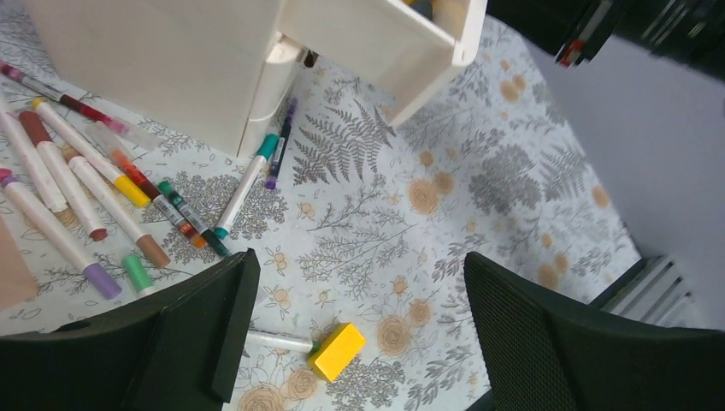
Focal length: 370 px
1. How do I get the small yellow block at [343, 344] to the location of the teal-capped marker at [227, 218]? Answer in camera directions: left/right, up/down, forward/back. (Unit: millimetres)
109 mm left, 116 mm up, 6 mm forward
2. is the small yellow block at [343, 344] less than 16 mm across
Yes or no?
no
